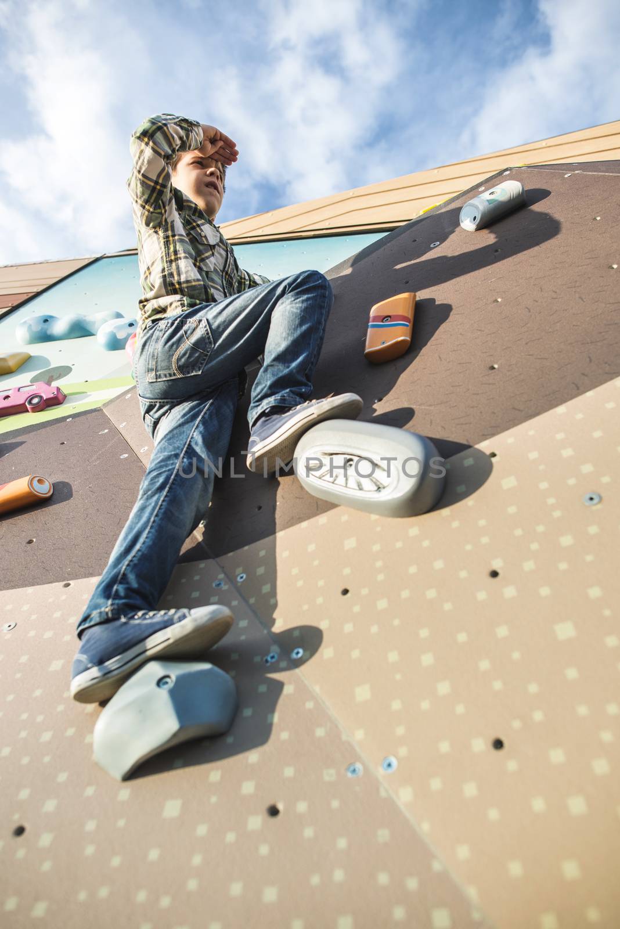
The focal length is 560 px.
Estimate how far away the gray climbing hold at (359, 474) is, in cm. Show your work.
Edges: (295, 448), (445, 486)
Physical size: about 30.7 cm
Size in the image = sqrt((445 - 295)^2 + (486 - 448)^2) = 155 px
Distance = focal length * physical size / size in the image = 560 * 30.7 / 155 = 110.9 cm
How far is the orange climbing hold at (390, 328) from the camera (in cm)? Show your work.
Edges: (394, 296), (386, 362)
Physical size: about 19.5 cm
Size in the image = sqrt((394 - 386)^2 + (362 - 296)^2) = 66 px
Distance = focal length * physical size / size in the image = 560 * 19.5 / 66 = 165.5 cm
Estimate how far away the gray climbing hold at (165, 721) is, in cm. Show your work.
Edges: (92, 751), (234, 683)
Physical size: about 24.8 cm
Size in the image = sqrt((234 - 92)^2 + (751 - 683)^2) = 157 px
Distance = focal length * physical size / size in the image = 560 * 24.8 / 157 = 88.5 cm
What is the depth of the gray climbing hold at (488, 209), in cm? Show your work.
Edges: (459, 224), (524, 187)
Physical size: about 27.6 cm
Size in the image = sqrt((524 - 459)^2 + (224 - 187)^2) = 75 px
Distance = focal length * physical size / size in the image = 560 * 27.6 / 75 = 206.1 cm
